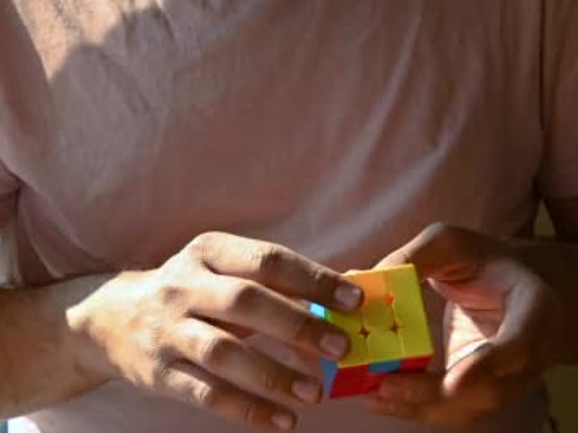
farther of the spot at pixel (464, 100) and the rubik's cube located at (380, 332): the spot at pixel (464, 100)
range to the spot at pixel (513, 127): 1.26 m
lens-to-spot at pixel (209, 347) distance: 1.06 m
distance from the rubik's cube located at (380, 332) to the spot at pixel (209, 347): 0.09 m
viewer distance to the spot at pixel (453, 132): 1.22 m
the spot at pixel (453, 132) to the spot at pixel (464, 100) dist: 0.02 m
